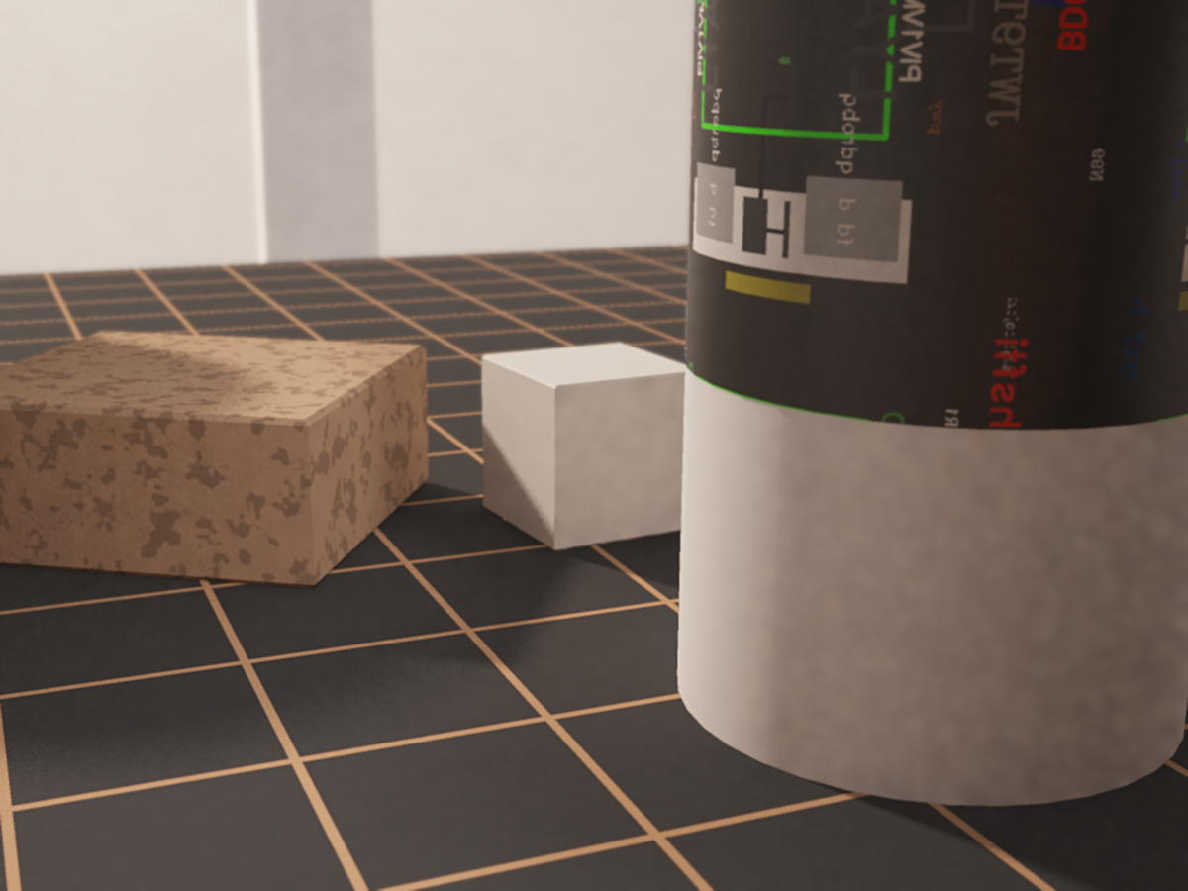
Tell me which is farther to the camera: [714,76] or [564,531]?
[564,531]

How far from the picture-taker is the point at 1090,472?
149 millimetres

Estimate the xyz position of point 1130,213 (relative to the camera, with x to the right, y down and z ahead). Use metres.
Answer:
(0.050, -0.022, 0.143)

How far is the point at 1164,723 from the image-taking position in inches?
6.48

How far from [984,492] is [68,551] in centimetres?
13.7

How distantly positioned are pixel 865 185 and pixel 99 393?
0.424 ft

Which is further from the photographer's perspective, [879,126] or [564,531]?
[564,531]

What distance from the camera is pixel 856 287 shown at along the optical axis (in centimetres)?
14.8

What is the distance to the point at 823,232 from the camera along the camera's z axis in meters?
0.15

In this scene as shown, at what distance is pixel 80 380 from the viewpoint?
23.4 centimetres

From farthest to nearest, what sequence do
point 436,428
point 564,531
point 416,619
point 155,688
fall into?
point 436,428 > point 564,531 > point 416,619 > point 155,688

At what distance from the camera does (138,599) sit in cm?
21.3

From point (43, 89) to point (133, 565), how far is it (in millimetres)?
2883

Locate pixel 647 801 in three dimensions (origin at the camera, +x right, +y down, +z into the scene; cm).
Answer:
(0.6, 3.7, 15.7)

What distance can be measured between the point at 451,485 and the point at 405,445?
0.054 feet

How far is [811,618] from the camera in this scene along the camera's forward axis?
158mm

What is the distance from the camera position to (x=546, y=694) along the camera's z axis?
18.3 cm
